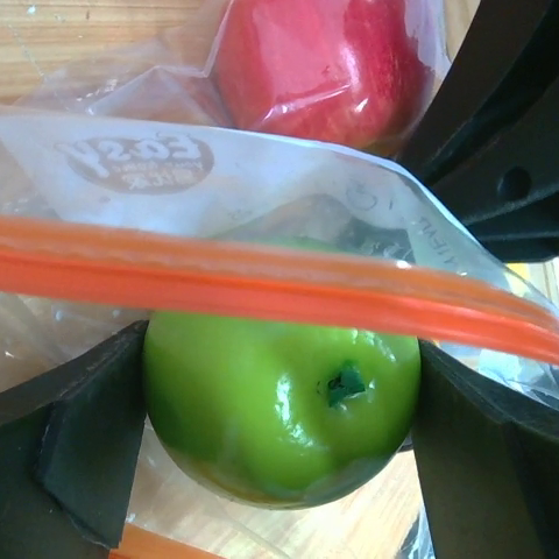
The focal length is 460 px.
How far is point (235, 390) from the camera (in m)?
0.097
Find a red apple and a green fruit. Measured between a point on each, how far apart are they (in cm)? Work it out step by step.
Red apple: pixel (327, 70), depth ≈ 15.8 cm
Green fruit: pixel (281, 414), depth ≈ 9.7 cm
Gap across the image ≈ 10.4 cm
Depth gap = 15.8 - 9.7 = 6.1 cm
Distance = √(gap across the image² + depth gap²) = √(10.4² + 6.1²) = 12.1 cm
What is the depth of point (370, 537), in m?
0.244
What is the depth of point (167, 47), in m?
0.166
